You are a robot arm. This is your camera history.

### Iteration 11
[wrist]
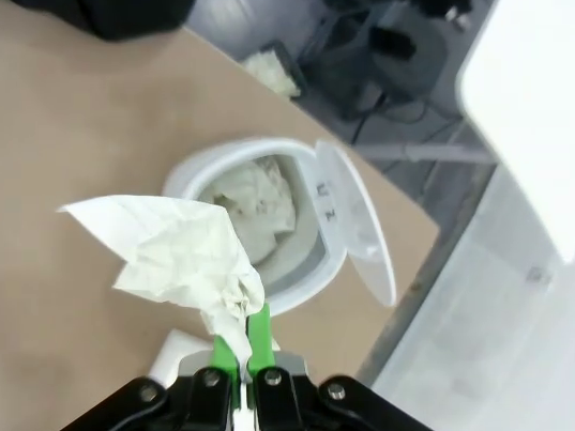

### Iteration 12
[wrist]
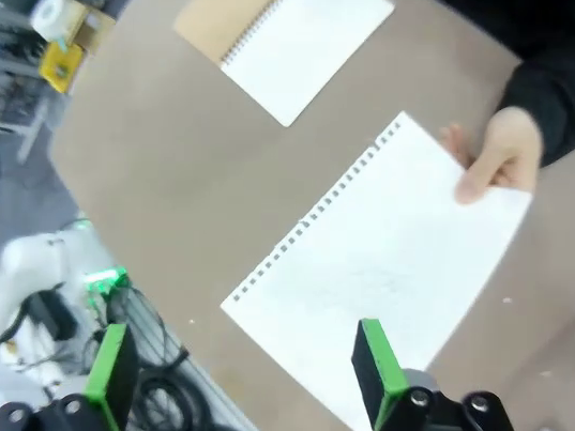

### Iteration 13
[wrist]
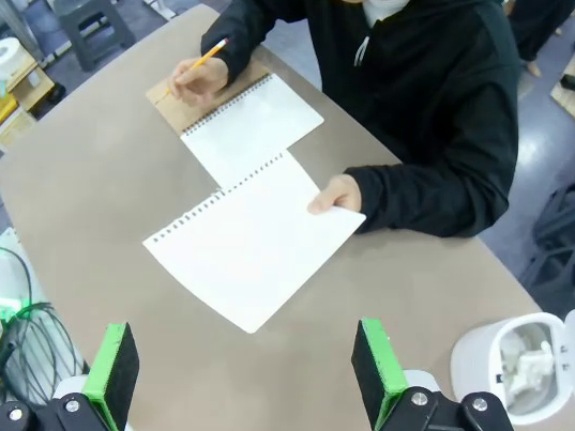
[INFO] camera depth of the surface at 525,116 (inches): 67
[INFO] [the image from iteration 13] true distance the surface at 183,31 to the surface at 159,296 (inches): 22
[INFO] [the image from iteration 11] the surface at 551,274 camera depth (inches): 49
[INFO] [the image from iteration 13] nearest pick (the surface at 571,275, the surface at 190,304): surface at 190,304
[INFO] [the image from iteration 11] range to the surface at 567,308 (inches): 44
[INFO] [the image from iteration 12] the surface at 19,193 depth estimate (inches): 87
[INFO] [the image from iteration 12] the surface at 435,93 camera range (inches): 16
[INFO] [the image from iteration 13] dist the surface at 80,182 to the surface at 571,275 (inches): 53
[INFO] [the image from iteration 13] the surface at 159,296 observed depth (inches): 22
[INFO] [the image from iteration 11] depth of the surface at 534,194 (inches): 25
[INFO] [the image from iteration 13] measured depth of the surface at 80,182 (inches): 25
